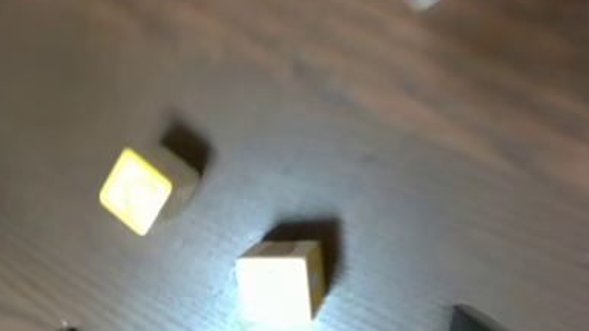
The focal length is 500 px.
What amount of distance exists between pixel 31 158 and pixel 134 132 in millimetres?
71

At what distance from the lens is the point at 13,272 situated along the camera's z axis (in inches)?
11.28

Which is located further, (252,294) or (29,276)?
(29,276)

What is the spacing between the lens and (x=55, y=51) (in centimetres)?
26.0

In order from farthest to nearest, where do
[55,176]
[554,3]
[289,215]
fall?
[55,176] > [289,215] > [554,3]

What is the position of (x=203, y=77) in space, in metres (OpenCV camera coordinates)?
(-0.045, -0.043, 0.240)

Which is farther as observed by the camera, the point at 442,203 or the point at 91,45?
the point at 91,45

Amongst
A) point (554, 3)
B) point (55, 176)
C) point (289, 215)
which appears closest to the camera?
point (554, 3)

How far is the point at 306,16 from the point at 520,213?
12.3 centimetres

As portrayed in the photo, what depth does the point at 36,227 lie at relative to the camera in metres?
0.28

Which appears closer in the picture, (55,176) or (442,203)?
(442,203)

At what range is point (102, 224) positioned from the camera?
26.5 centimetres

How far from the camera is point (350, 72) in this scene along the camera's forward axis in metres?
0.22

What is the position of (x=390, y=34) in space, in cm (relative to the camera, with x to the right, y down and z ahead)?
(4.0, -5.5, 21.6)

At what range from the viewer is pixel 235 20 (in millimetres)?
233

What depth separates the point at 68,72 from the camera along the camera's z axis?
0.852 ft

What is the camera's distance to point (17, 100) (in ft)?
0.89

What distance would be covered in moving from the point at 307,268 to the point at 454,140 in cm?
8.2

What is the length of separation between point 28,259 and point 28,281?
0.01m

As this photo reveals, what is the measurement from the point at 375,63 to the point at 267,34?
1.99 inches

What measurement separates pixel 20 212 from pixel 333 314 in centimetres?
19.0

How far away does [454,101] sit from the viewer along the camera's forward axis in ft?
0.70

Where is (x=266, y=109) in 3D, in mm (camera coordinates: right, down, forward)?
(-14, -26, 233)
